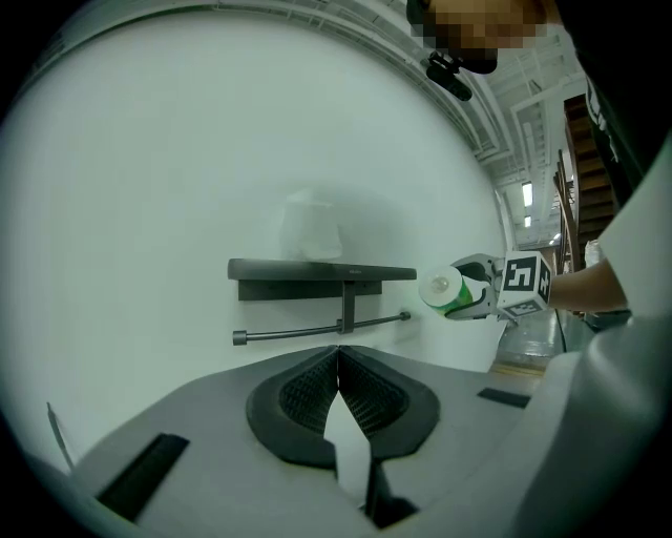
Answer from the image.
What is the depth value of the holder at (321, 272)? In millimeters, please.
178
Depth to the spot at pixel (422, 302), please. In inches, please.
16.5
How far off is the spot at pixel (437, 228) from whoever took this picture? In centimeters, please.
49.6
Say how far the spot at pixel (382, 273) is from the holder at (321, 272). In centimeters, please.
9.5
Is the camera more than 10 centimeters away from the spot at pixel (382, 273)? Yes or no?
Yes
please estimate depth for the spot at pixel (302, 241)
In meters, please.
0.169
